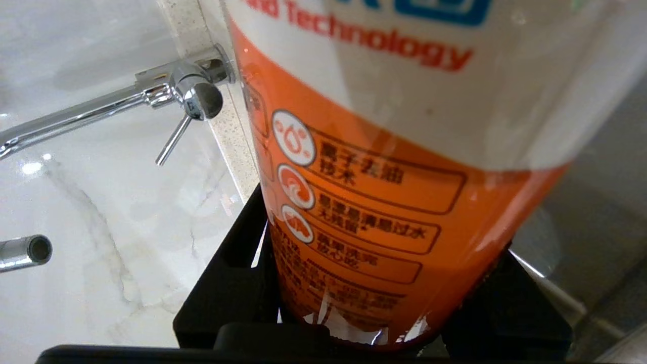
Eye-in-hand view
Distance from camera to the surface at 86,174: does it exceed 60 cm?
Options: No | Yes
No
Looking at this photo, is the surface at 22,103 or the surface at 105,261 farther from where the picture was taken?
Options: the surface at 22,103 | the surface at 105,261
the surface at 105,261
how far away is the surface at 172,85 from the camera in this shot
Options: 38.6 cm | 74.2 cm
38.6 cm
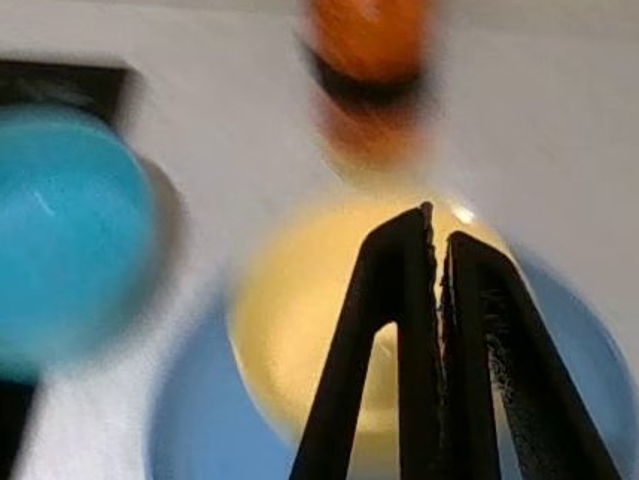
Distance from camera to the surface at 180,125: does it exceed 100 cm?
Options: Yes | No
No
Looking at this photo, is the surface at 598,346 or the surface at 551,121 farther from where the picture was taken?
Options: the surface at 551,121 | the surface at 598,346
the surface at 551,121
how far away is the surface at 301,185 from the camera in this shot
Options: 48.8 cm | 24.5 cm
48.8 cm
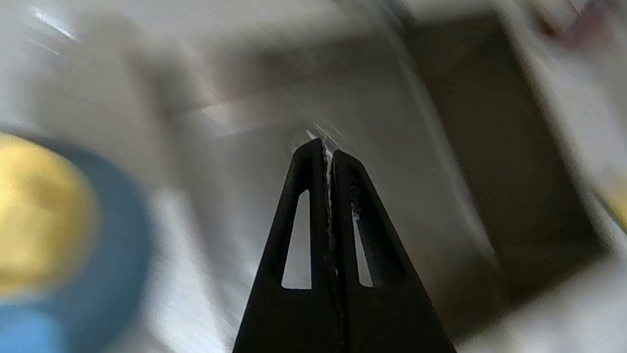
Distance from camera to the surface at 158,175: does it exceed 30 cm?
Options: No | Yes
Yes
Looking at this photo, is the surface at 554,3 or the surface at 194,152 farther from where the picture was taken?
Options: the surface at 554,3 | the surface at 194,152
the surface at 554,3
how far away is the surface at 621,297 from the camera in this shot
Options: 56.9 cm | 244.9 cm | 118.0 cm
56.9 cm
